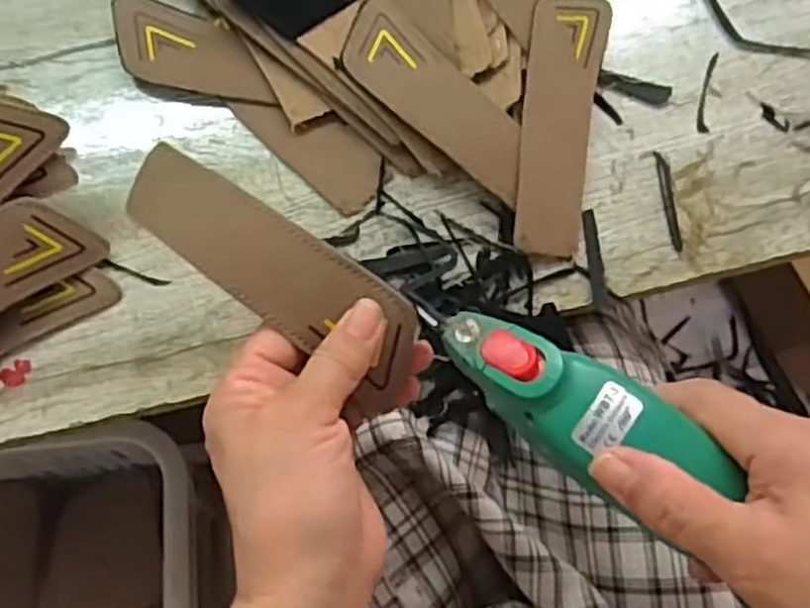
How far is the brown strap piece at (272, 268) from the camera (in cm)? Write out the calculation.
Edge pixels: (148, 153), (404, 395)
Physical size ≈ 14.5 cm
Apparent size = sqrt((404 - 148)^2 + (395 - 153)^2) = 352 px
Focal length ≈ 790 px
Depth = focal length * physical size / apparent size = 790 * 14.5 / 352 = 32.5 cm
